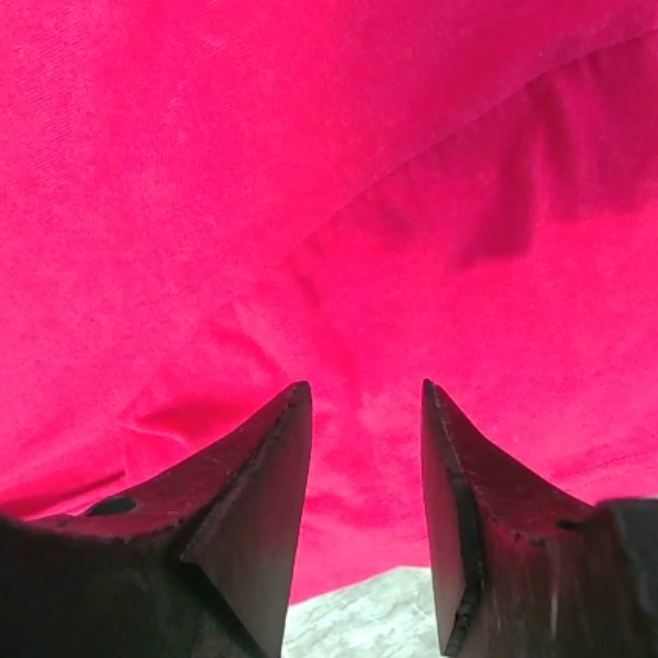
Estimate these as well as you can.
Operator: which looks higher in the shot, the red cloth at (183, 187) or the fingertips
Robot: the red cloth at (183, 187)
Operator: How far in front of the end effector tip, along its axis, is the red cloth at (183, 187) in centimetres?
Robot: around 3.6 centimeters
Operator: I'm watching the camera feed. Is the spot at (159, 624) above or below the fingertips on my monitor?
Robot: below
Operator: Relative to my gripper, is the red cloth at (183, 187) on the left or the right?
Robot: left
